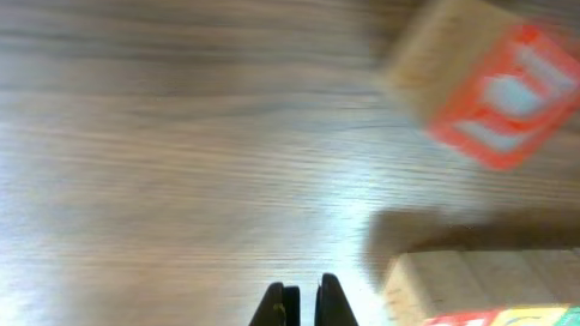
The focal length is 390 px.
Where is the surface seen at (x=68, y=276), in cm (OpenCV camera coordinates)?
(-8.0, 4.1, 13.9)

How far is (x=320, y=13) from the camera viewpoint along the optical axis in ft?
0.326

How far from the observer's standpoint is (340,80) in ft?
0.365

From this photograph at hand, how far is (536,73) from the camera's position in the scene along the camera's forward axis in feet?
0.275

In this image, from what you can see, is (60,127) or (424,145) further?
(424,145)

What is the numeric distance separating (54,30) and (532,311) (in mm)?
182

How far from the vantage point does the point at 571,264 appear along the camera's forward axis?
170 millimetres

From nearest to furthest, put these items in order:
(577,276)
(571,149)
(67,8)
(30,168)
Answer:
1. (67,8)
2. (30,168)
3. (571,149)
4. (577,276)

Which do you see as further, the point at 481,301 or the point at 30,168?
the point at 481,301

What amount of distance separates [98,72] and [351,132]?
0.240 feet

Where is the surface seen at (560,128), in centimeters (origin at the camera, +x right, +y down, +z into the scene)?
(9.5, -1.2, 13.5)

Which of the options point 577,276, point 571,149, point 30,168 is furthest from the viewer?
point 577,276

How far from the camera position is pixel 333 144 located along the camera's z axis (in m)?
0.124

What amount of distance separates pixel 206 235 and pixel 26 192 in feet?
0.186

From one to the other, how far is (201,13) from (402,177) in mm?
85

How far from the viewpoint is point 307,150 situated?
0.124 m

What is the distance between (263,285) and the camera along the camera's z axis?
0.528 ft

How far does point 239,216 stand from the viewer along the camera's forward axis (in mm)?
135

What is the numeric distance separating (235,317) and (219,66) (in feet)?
0.376

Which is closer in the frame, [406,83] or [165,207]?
[406,83]

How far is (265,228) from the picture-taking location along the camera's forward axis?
141 mm

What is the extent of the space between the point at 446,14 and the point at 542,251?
13.6 cm

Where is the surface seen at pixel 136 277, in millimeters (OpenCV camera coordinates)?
(-58, 43, 146)
